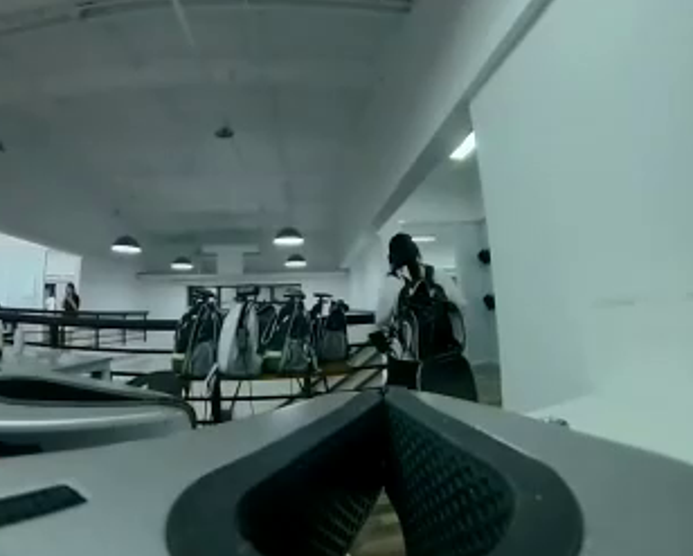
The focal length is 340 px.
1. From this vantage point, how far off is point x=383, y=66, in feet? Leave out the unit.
10.4
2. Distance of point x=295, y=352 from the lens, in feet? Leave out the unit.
6.3
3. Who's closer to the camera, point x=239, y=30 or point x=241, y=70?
point x=239, y=30
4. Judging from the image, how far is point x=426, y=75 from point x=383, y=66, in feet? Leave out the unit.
4.6
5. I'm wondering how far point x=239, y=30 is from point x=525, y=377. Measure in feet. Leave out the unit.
11.5
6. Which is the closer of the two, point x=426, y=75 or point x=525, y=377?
point x=525, y=377
